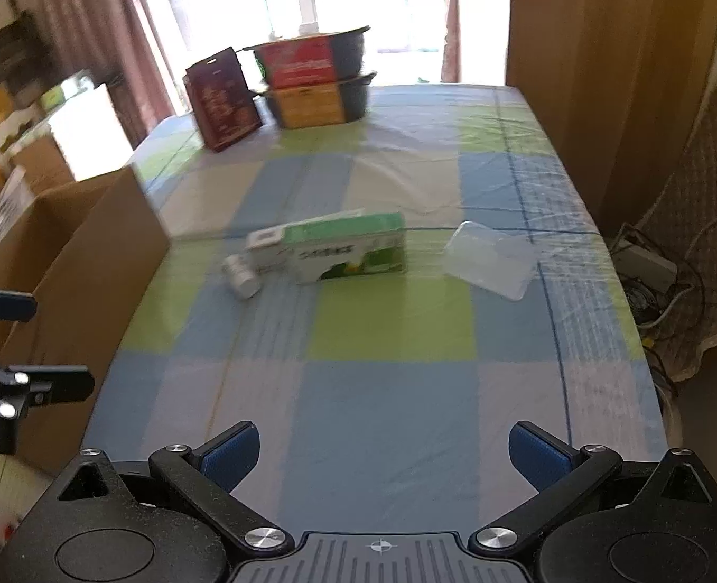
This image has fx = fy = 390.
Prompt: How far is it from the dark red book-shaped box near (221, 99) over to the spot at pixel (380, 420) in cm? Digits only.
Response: 56.3

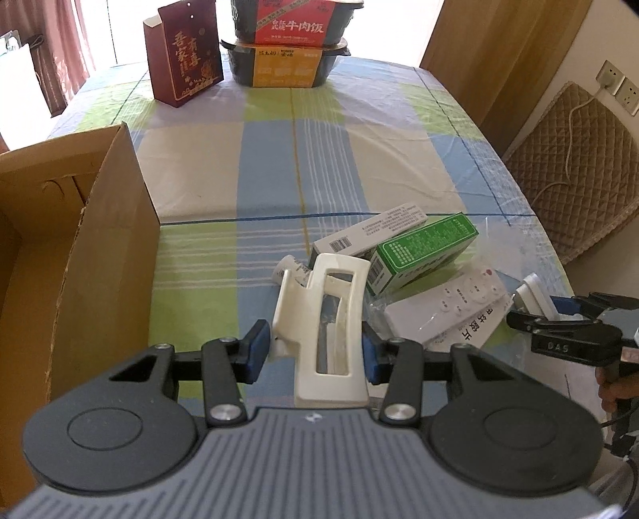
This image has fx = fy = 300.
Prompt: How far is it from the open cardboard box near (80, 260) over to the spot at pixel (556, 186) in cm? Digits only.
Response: 98.5

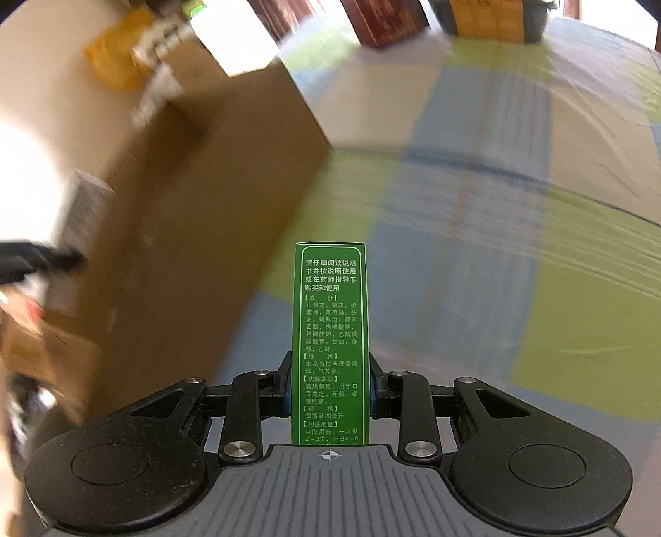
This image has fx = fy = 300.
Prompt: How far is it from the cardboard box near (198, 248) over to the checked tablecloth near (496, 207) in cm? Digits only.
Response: 23.5

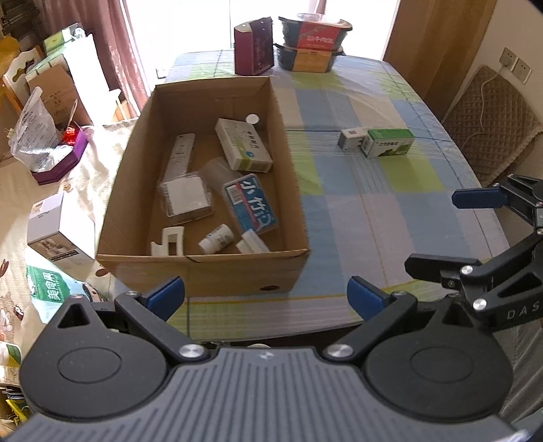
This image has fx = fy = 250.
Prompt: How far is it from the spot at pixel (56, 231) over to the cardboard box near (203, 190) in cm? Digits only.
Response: 41.7

